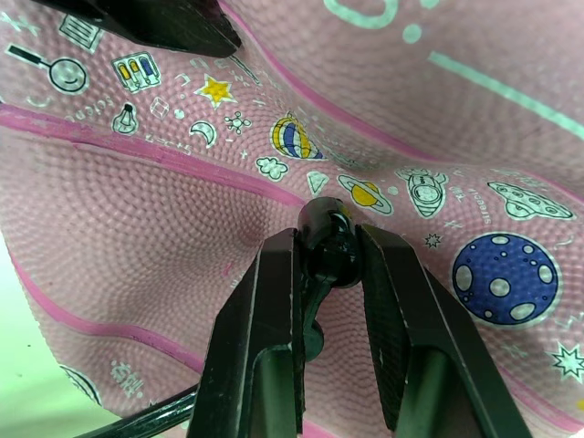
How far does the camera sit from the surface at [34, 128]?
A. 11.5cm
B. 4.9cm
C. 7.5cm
C. 7.5cm
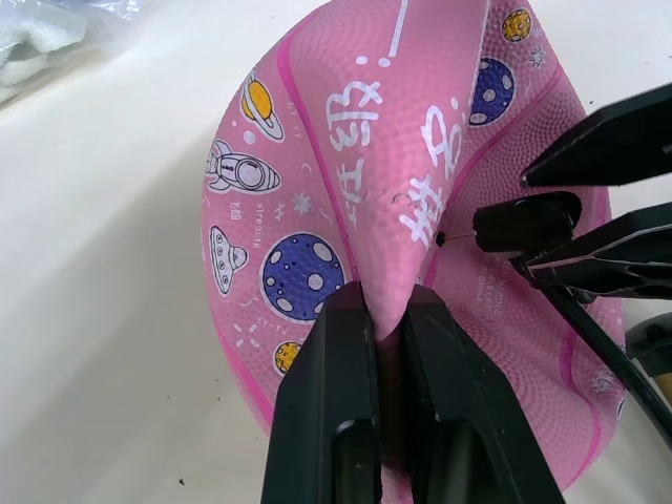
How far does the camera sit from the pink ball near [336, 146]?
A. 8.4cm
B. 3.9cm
A. 8.4cm
